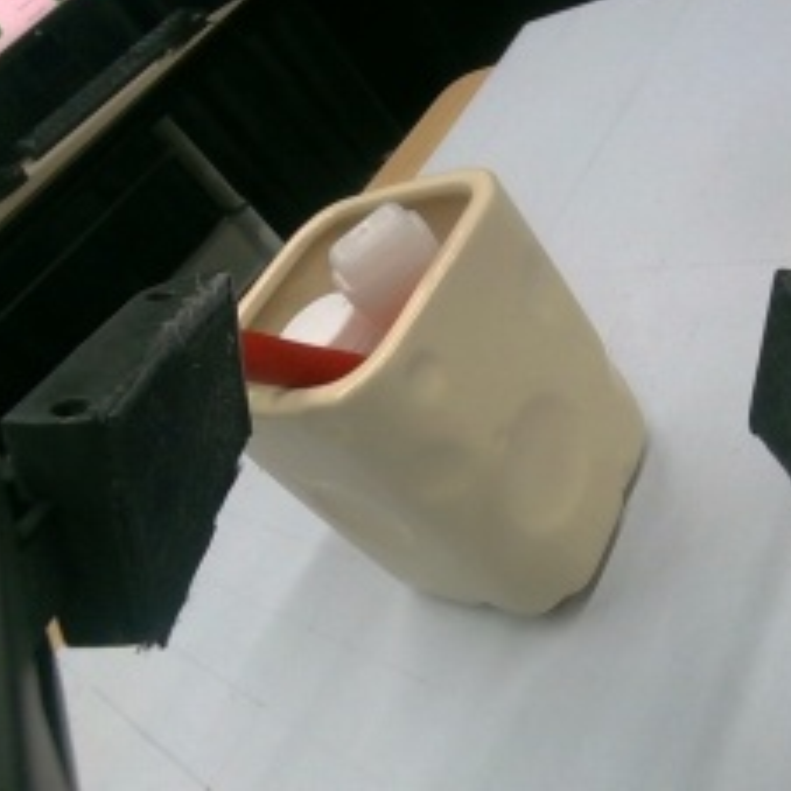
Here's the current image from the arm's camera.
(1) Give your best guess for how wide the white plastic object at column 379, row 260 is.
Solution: 2.5 centimetres.
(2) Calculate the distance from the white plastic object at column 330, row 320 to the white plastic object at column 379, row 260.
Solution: 3.0 centimetres.
